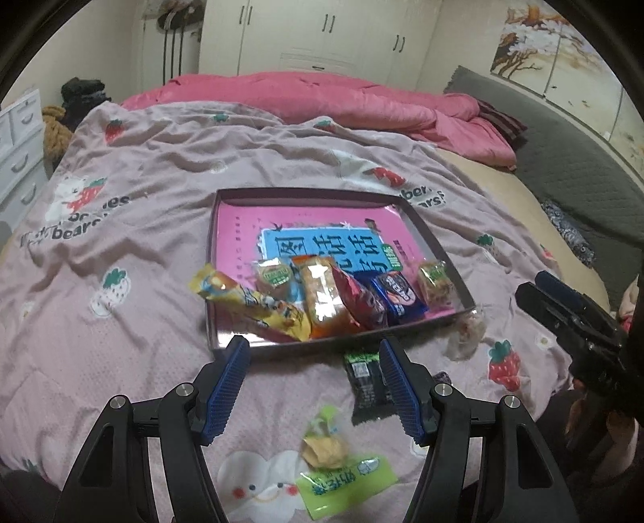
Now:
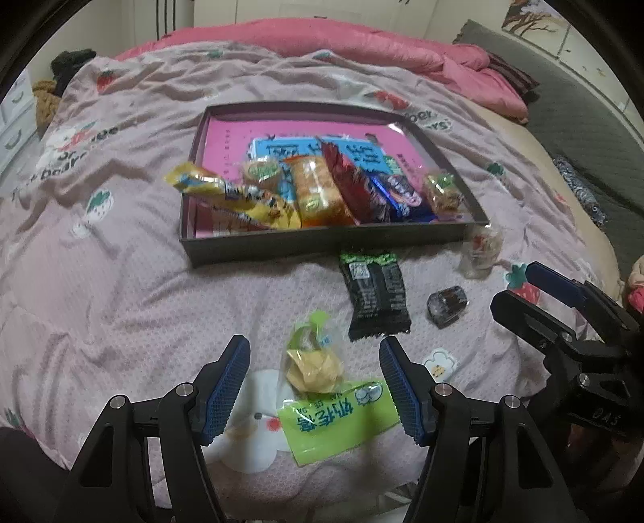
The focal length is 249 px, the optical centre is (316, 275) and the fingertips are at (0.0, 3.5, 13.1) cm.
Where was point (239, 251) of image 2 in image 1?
[259, 354]
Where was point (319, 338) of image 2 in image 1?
[329, 428]
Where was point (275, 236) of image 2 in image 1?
[292, 347]
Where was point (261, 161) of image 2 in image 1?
[273, 265]
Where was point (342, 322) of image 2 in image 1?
[346, 410]
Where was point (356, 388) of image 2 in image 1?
[358, 462]
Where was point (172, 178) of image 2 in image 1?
[195, 285]
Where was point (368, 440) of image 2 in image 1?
[368, 499]
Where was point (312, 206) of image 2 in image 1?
[321, 316]
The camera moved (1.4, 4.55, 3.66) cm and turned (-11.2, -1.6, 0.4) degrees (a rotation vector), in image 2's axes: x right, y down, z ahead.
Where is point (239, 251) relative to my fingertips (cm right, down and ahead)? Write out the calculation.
Match in image 1: (259, 354)
Lens distortion: too large to triangulate
Estimated depth ≈ 17.4 cm
Right of the camera ≈ -5.6 cm
Down from the camera ≈ -1.8 cm
From the fingertips = (right, down, depth) - fingertips = (-5.6, -1.8, 17.4) - (0.0, 3.5, 13.1) = (-5.6, -5.3, 4.3) cm
Between the fingers? no
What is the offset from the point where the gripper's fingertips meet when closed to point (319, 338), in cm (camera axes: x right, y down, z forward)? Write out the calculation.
Match in image 1: (329, 428)
Lens distortion: too large to triangulate
Estimated depth ≈ 14.7 cm
Right of the camera = (x - centre x) * depth / focal length = (319 - 316) * 14.7 / 249 = 0.2 cm
Down from the camera = (y - centre y) * depth / focal length = (338 - 275) * 14.7 / 249 = 3.7 cm
From the fingertips = (right, down, depth) - fingertips = (0.2, 3.7, 14.7) - (0.0, 3.5, 13.1) = (0.2, 0.2, 1.6) cm
Between the fingers? no
